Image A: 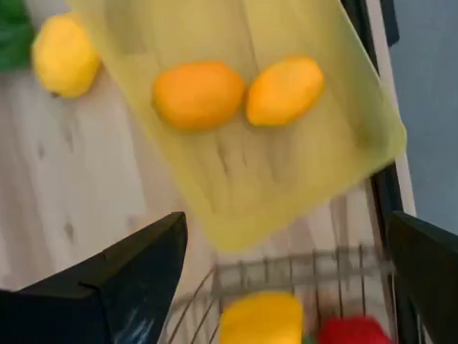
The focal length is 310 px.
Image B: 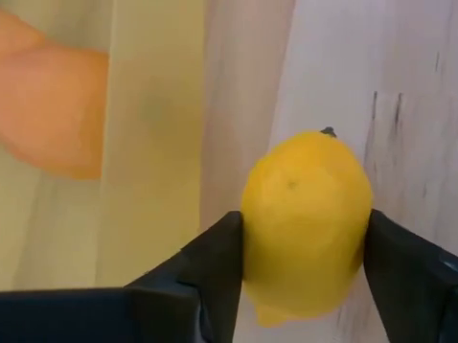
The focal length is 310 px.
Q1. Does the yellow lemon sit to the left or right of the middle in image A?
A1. left

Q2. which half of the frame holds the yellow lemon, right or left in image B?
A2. right

